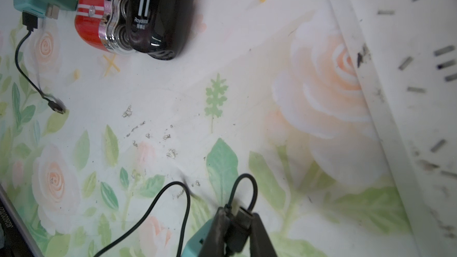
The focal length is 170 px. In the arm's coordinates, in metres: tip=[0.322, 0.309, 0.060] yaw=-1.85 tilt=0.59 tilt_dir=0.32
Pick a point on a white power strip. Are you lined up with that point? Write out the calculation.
White power strip: at (422, 107)
Going straight down, the gripper lands at: (237, 221)
Error right in the picture ≈ 0.090 m
Error up in the picture ≈ 0.059 m
Picture right, in the arm's axes = (cos(yaw), sin(yaw)) = (cos(-1.85), sin(-1.85)) = (-0.276, -0.961)
Picture up, in the arm's axes = (-sin(yaw), cos(yaw)) = (0.961, -0.276)
Move = error right × picture right + error up × picture up = 0.090 × (-0.276, -0.961) + 0.059 × (0.961, -0.276) = (0.032, -0.103) m
Goal = tip + move = (0.322, 0.309) + (0.032, -0.103) = (0.354, 0.206) m
Distance to move = √(0.032² + (-0.103)²) = 0.108 m
Lined up (within 0.02 m)? 0.108 ≥ 0.02, so no
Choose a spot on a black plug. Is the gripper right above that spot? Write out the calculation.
Black plug: at (238, 230)
Going straight down, the gripper lands at: (237, 221)
Error right in the picture ≈ 0.003 m
Error up in the picture ≈ -0.002 m
Picture right, in the arm's axes = (cos(yaw), sin(yaw)) = (cos(-1.85), sin(-1.85)) = (-0.276, -0.961)
Picture up, in the arm's axes = (-sin(yaw), cos(yaw)) = (0.961, -0.276)
Move = error right × picture right + error up × picture up = 0.003 × (-0.276, -0.961) + (-0.002) × (0.961, -0.276) = (-0.003, -0.002) m
Goal = tip + move = (0.322, 0.309) + (-0.003, -0.002) = (0.319, 0.307) m
Distance to move = √((-0.003)² + (-0.002)²) = 0.004 m
Lined up (within 0.02 m)? 0.004 < 0.02, so yes
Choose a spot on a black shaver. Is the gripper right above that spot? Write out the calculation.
Black shaver: at (161, 13)
Going straight down, the gripper lands at: (237, 221)
Error right in the picture ≈ -0.075 m
Error up in the picture ≈ 0.134 m
Picture right, in the arm's axes = (cos(yaw), sin(yaw)) = (cos(-1.85), sin(-1.85)) = (-0.276, -0.961)
Picture up, in the arm's axes = (-sin(yaw), cos(yaw)) = (0.961, -0.276)
Move = error right × picture right + error up × picture up = -0.075 × (-0.276, -0.961) + 0.134 × (0.961, -0.276) = (0.149, 0.035) m
Goal = tip + move = (0.322, 0.309) + (0.149, 0.035) = (0.471, 0.344) m
Distance to move = √(0.149² + 0.035²) = 0.153 m
Lined up (within 0.02 m)? 0.153 ≥ 0.02, so no
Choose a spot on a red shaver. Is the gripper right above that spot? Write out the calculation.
Red shaver: at (90, 18)
Going straight down, the gripper lands at: (237, 221)
Error right in the picture ≈ -0.156 m
Error up in the picture ≈ 0.142 m
Picture right, in the arm's axes = (cos(yaw), sin(yaw)) = (cos(-1.85), sin(-1.85)) = (-0.276, -0.961)
Picture up, in the arm's axes = (-sin(yaw), cos(yaw)) = (0.961, -0.276)
Move = error right × picture right + error up × picture up = -0.156 × (-0.276, -0.961) + 0.142 × (0.961, -0.276) = (0.180, 0.111) m
Goal = tip + move = (0.322, 0.309) + (0.180, 0.111) = (0.502, 0.420) m
Distance to move = √(0.180² + 0.111²) = 0.211 m
Lined up (within 0.02 m)? 0.211 ≥ 0.02, so no
